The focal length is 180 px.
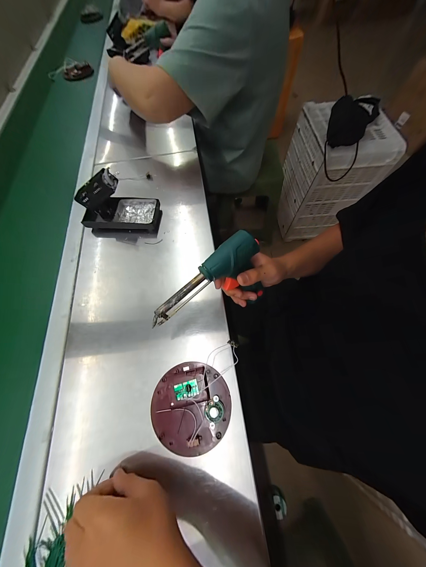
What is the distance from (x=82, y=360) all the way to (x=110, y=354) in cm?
4.7

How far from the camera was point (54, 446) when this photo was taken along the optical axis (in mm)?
280

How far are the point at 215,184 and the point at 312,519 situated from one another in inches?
55.66

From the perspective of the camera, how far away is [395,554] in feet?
1.568

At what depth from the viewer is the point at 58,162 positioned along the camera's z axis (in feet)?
3.306

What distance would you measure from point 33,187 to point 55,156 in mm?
215

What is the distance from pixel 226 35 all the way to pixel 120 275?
0.552 meters

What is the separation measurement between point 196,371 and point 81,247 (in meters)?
0.373

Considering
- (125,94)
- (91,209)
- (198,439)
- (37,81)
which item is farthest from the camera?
(37,81)

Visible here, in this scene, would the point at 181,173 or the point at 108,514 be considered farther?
the point at 181,173

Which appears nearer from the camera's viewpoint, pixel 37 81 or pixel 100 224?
pixel 100 224

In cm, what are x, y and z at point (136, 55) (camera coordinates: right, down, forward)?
(-28.7, -85.4, 68.5)

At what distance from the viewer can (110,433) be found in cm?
28.1

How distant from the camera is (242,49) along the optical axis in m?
0.412

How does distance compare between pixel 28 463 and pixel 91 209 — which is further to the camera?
pixel 91 209

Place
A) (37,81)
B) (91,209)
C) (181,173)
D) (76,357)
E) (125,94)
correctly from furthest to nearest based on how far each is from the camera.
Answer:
(37,81)
(181,173)
(125,94)
(91,209)
(76,357)

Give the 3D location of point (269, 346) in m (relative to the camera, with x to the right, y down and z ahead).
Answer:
(0.169, 0.190, 0.550)

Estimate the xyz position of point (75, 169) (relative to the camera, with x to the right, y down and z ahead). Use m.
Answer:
(-0.810, -0.678, 1.083)

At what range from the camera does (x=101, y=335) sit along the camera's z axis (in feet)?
1.122

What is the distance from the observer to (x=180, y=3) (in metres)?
0.869

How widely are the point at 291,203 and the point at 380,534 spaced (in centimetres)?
128.0

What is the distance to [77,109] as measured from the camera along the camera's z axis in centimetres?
88.7

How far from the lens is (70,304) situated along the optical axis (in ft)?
1.201
